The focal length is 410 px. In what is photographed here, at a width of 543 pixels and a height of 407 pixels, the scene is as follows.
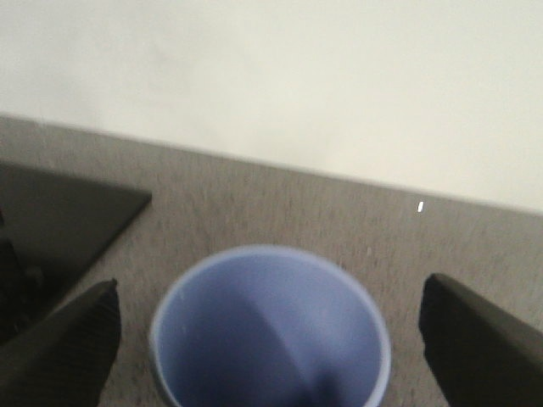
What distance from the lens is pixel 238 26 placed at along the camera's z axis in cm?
39.9

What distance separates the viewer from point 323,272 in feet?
0.588

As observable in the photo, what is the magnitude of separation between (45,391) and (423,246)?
1.132ft

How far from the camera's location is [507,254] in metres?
0.367

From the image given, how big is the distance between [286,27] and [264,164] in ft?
0.468

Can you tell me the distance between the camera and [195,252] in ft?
1.112

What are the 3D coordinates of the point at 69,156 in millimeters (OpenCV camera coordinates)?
(-218, -41, 444)

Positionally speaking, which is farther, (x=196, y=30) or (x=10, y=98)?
(x=10, y=98)

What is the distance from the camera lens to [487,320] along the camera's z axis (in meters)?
0.082

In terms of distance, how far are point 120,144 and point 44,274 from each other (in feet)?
0.685

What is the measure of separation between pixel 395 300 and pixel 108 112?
37.2cm

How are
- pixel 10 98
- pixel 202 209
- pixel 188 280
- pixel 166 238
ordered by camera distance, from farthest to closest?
1. pixel 10 98
2. pixel 202 209
3. pixel 166 238
4. pixel 188 280

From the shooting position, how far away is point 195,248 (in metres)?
0.343

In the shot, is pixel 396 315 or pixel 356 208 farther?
pixel 356 208

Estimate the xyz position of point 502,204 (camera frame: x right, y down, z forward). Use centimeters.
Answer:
(23.4, 1.0, 43.0)

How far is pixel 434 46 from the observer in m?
0.371

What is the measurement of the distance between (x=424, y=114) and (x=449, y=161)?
0.194 feet

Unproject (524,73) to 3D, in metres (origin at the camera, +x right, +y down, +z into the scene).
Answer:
(0.220, -0.107, 0.369)

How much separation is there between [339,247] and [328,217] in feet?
0.138

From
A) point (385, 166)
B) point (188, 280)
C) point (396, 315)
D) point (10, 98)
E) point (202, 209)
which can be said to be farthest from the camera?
point (10, 98)

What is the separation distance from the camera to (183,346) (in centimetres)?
16.1

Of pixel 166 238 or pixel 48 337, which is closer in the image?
pixel 48 337

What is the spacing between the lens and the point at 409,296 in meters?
0.317
